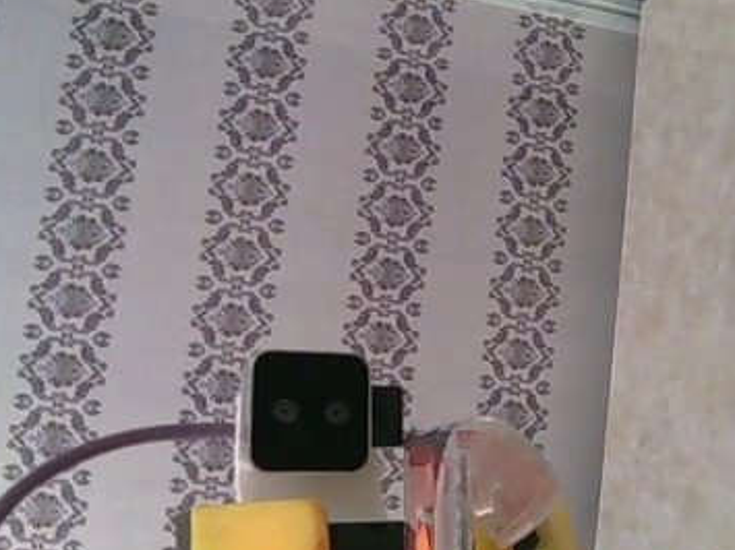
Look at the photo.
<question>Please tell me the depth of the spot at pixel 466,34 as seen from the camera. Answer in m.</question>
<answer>Around 0.799 meters.</answer>
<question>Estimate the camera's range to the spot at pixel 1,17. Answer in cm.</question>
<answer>Around 74.8 centimeters.</answer>
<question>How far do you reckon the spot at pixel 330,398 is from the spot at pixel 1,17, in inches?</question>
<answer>Around 24.1 inches.</answer>
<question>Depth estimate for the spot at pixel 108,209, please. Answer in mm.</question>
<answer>Around 741 millimeters.</answer>
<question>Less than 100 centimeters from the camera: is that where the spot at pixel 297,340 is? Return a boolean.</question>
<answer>True</answer>
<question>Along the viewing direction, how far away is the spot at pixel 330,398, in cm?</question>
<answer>Around 28.4 centimeters.</answer>
